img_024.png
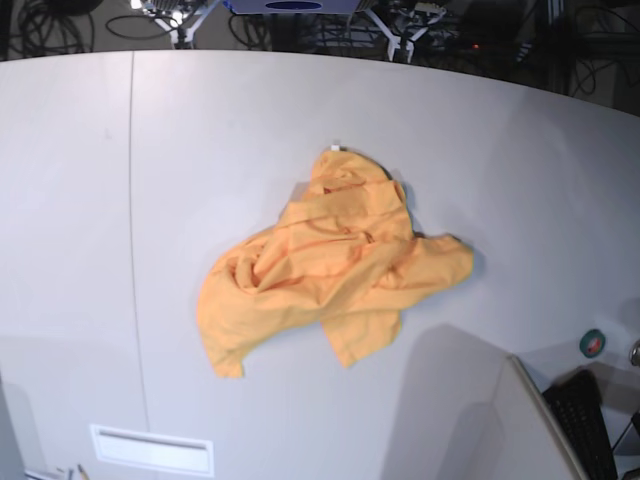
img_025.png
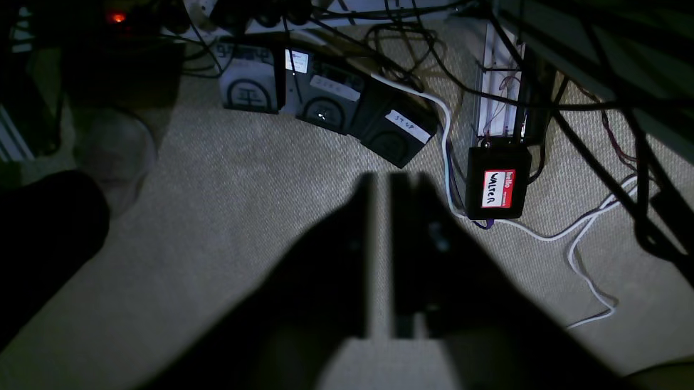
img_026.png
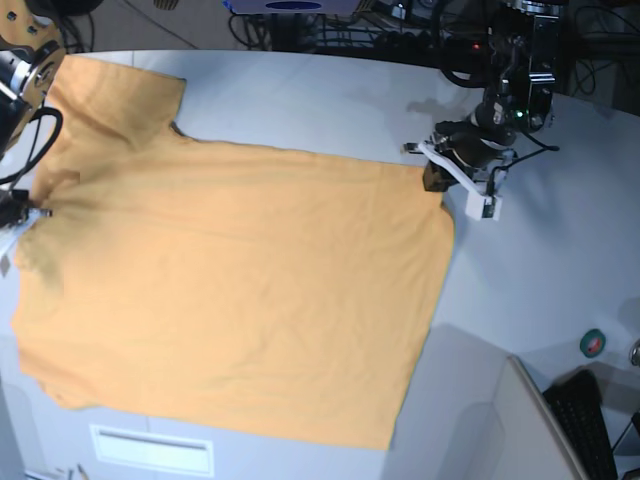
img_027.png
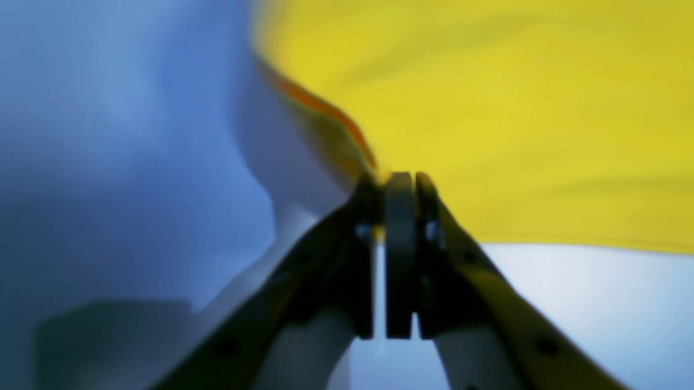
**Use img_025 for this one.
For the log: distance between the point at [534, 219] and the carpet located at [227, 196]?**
64.8 centimetres

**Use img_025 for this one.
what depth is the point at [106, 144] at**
72.7 centimetres

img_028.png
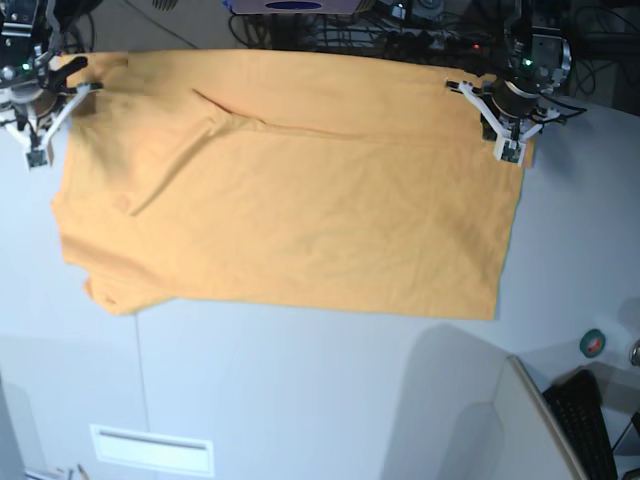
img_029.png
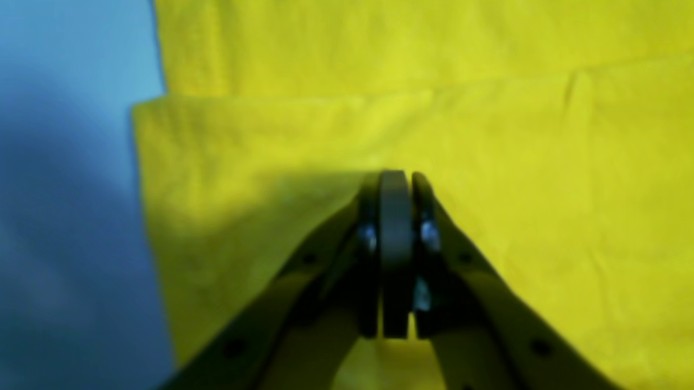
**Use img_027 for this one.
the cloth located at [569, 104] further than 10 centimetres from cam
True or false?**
True

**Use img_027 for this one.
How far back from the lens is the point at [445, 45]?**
16.9 centimetres

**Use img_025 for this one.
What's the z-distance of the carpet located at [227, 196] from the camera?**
81.4 centimetres

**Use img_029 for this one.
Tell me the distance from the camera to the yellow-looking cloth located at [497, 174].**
13.1 centimetres

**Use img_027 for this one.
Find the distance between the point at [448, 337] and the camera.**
8.6 centimetres

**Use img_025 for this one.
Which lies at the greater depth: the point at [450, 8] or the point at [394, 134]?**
The point at [394, 134]

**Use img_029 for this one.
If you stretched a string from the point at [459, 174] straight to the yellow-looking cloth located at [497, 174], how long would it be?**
1.3 centimetres

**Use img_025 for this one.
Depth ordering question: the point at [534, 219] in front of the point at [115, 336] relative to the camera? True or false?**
True

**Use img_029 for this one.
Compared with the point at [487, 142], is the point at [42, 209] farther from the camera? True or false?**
True

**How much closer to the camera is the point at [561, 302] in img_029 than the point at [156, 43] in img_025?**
53.3 centimetres

